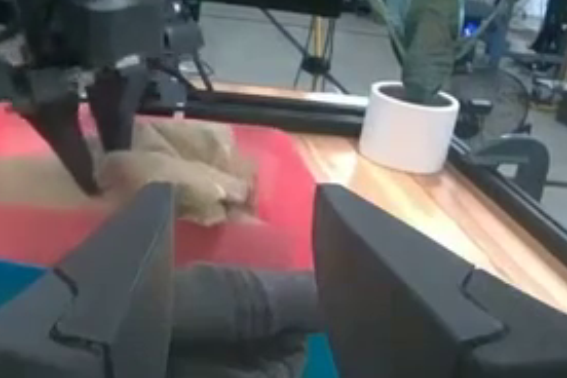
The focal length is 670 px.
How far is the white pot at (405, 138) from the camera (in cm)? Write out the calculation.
Actual size ≈ 9.1 cm
Edges: (364, 118), (450, 138)
Size in pixels = √((450 − 364)² + (138 − 118)²) = 88 px
Depth = focal length × actual size / size in pixels = 670 × 9.1 / 88 = 69.3 cm
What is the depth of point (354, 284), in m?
0.087
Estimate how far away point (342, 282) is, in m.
0.091
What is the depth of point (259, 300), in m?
0.247
